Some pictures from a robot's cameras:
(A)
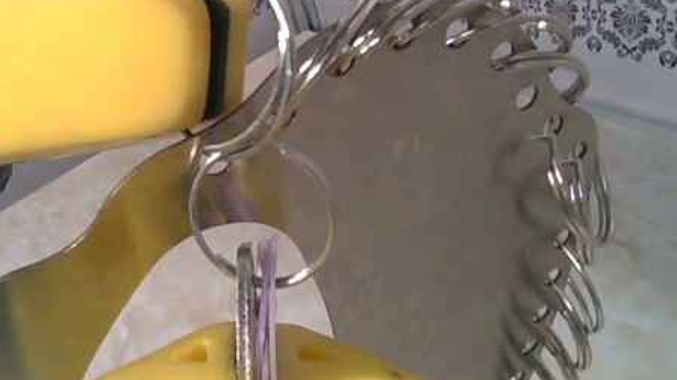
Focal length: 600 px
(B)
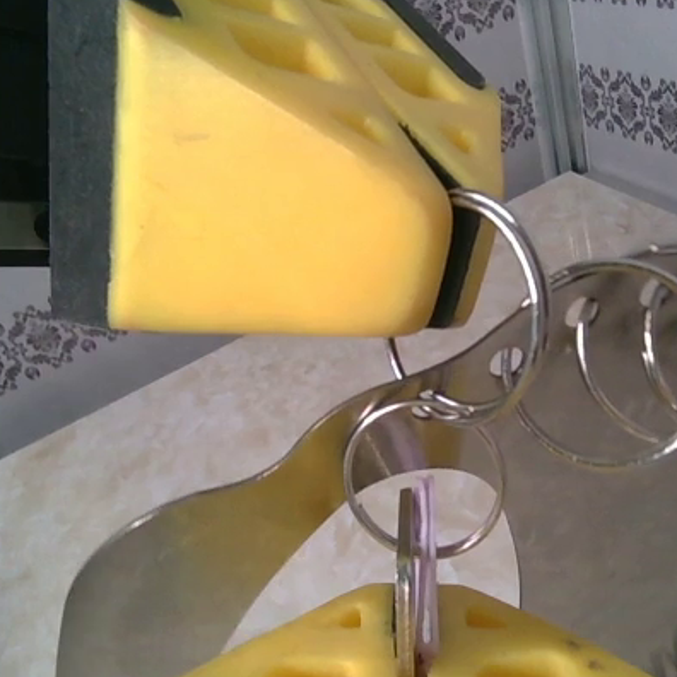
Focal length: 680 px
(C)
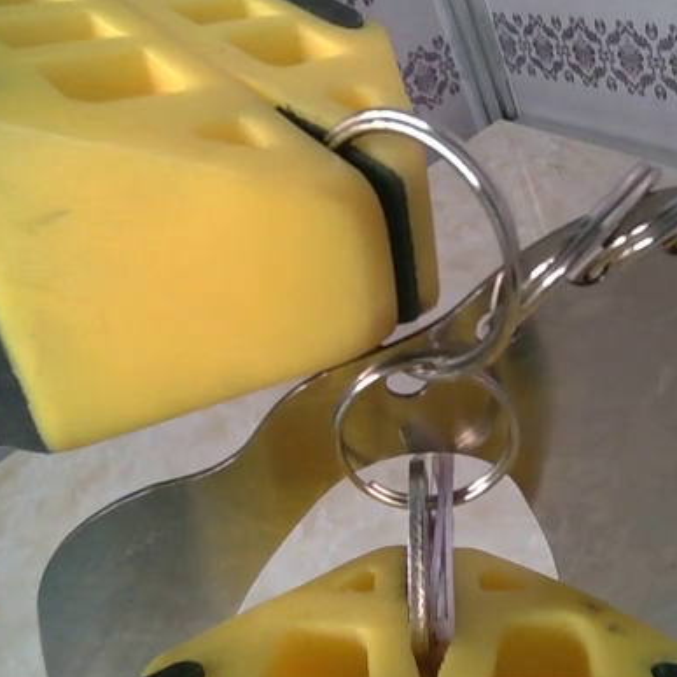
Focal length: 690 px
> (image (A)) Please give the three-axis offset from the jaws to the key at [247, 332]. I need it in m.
0.001 m left / 0.019 m up / 0.014 m back
